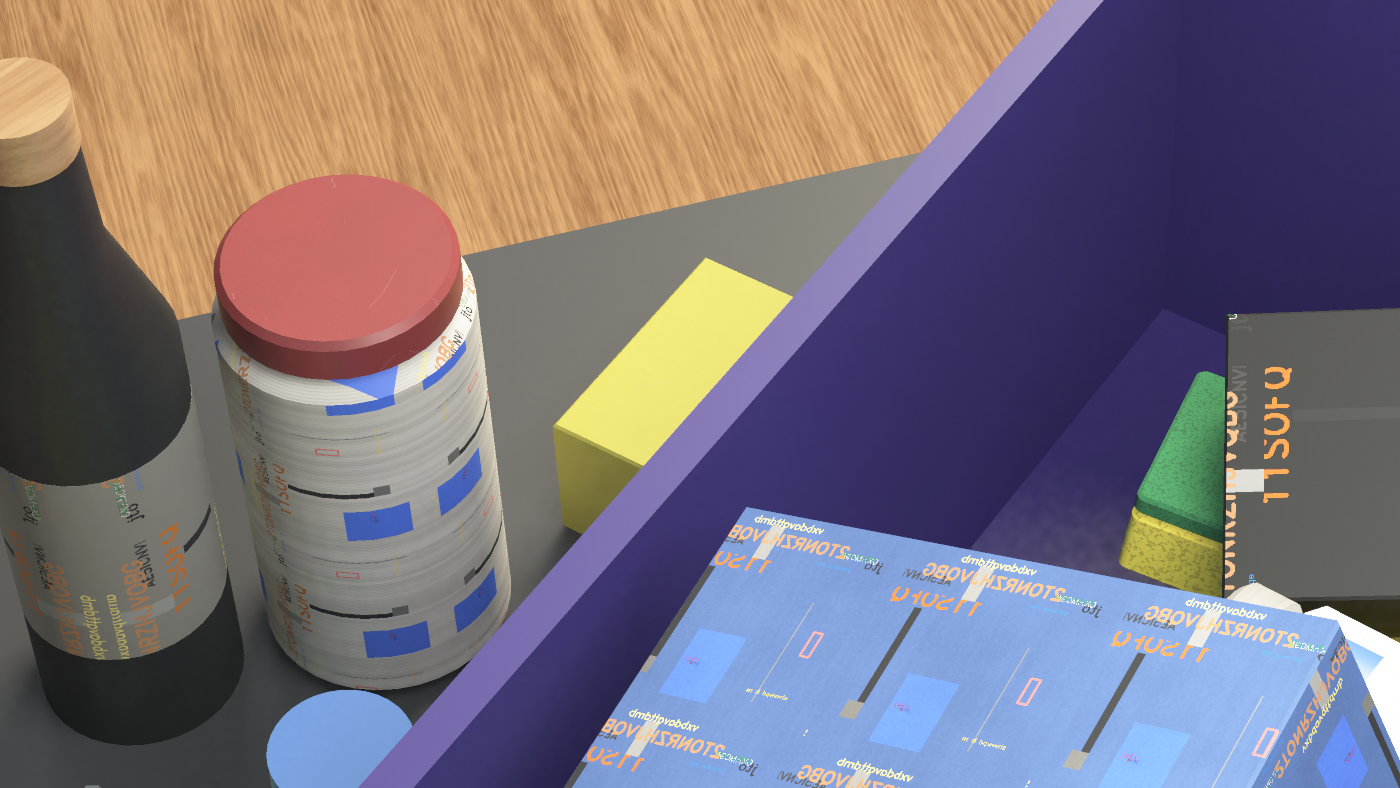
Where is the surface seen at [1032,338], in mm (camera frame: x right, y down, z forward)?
(97, -16, 1186)

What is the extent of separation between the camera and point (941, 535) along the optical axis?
1.187m

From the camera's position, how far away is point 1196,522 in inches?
42.09

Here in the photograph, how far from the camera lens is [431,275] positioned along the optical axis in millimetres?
1094

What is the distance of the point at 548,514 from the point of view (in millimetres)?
1232

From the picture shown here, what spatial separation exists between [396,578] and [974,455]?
0.569ft

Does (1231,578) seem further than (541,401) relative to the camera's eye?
No

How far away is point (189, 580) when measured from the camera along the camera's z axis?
1.142 metres

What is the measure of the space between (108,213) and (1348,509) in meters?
1.248

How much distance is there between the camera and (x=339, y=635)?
1165mm

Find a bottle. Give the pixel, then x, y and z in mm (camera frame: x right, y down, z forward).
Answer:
[100,451], at (-161, 15, 1087)

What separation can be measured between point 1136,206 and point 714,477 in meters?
0.239

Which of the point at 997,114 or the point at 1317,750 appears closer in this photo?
the point at 1317,750

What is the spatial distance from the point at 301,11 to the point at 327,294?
1.217 meters

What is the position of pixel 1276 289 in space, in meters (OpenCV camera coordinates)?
(0.176, -0.032, 1.238)

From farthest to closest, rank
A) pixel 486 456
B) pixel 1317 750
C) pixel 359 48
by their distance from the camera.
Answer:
1. pixel 359 48
2. pixel 486 456
3. pixel 1317 750

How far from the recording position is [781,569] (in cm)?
96.8

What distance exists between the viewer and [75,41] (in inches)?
89.66
